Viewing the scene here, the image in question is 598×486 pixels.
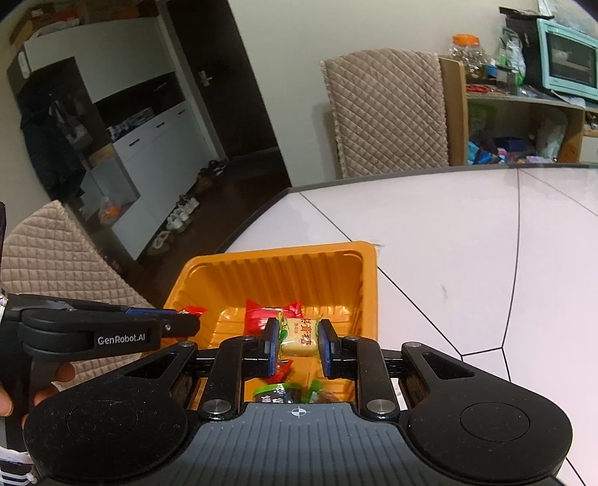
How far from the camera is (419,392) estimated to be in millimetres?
68

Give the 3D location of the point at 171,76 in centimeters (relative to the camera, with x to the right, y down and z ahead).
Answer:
(-131.7, -187.4, 220.9)

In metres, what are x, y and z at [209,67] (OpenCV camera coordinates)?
(-0.938, -1.995, 2.314)

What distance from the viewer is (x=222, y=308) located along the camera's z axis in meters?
0.334

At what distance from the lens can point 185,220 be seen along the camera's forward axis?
2164mm

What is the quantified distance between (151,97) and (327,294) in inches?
109.40

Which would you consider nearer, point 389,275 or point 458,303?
point 458,303

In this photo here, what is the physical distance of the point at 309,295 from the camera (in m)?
0.301

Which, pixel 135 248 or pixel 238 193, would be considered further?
pixel 238 193

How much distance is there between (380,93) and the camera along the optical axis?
33.48 inches

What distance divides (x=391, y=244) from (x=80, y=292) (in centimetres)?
81.6

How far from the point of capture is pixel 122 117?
179.1cm

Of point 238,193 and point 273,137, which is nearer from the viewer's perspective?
point 238,193

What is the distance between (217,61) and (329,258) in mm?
2966

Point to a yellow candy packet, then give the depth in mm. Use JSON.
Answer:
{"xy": [299, 337], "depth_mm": 139}

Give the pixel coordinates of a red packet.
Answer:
(262,316)

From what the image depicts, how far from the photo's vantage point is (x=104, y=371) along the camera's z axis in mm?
650

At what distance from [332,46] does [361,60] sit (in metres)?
0.245

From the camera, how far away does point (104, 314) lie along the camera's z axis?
125 millimetres
